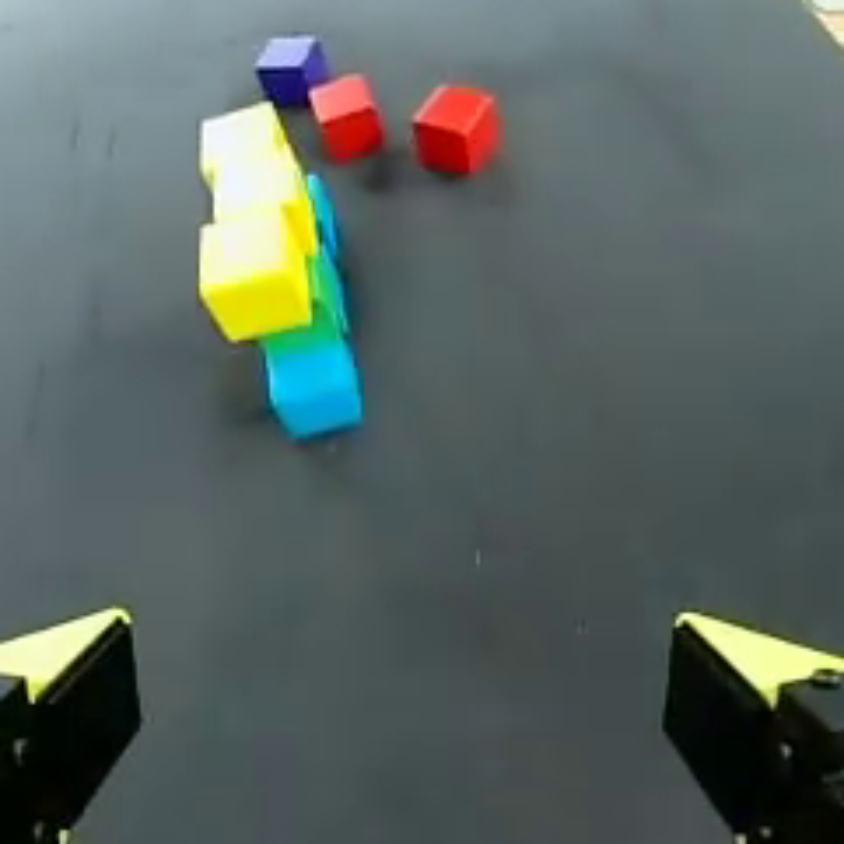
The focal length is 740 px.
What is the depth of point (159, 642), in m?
0.267
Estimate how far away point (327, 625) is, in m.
0.262
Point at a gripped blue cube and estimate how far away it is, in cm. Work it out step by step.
Pixel: (313, 383)
Edges: (272, 392), (354, 373)
Apparent size = sqrt((354 - 272)^2 + (392 - 373)^2) = 84 px
Real size ≈ 3.2 cm
Depth = focal length * real size / apparent size = 740 * 3.2 / 84 = 28.2 cm
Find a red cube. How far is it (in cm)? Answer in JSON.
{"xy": [453, 131], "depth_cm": 34.5}
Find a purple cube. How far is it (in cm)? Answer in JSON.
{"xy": [288, 68], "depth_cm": 39.7}
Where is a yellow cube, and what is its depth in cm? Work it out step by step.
Pixel: (250, 267)
Edges: (240, 213), (265, 333)
Apparent size = sqrt((265 - 240)^2 + (333 - 213)^2) = 123 px
Real size ≈ 4.2 cm
Depth = focal length * real size / apparent size = 740 * 4.2 / 123 = 25.3 cm
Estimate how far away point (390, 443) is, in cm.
29.7
